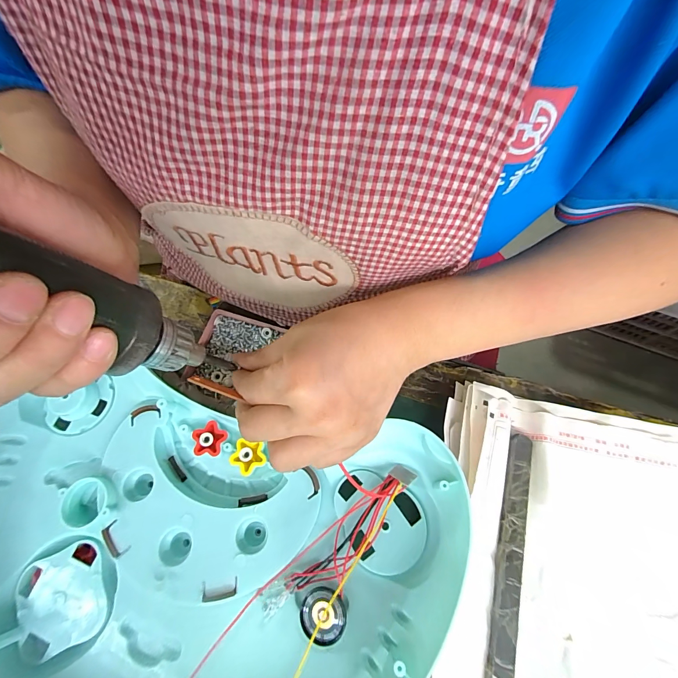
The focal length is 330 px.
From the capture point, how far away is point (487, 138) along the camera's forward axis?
0.126m

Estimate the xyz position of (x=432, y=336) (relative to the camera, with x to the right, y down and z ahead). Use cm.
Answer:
(5.4, -0.1, 19.2)

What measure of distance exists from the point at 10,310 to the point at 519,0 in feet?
0.589

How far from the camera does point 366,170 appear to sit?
138 millimetres

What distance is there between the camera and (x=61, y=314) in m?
0.112

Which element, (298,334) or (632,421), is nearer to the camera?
(298,334)

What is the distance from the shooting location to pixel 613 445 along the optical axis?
25.8 cm

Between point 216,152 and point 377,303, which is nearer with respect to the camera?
point 216,152

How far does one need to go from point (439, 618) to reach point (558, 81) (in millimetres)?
255

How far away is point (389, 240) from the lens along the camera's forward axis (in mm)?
165

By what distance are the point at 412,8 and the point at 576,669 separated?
14.09 inches

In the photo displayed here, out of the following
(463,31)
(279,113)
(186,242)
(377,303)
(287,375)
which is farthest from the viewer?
(186,242)

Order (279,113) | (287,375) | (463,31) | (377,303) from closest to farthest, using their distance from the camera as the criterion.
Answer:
(463,31) < (279,113) < (287,375) < (377,303)

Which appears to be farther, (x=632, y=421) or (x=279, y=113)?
(x=632, y=421)

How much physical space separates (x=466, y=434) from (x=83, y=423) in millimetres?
298

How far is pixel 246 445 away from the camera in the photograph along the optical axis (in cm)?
25.3

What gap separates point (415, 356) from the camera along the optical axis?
7.65 inches

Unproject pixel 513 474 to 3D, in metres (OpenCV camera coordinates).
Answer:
(0.135, 0.105, 0.257)

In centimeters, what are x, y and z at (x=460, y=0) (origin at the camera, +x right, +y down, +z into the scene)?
(3.7, -10.2, 10.0)

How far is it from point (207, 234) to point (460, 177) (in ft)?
0.452

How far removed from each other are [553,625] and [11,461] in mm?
396

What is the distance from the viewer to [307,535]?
0.726 feet

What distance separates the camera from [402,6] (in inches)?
4.07
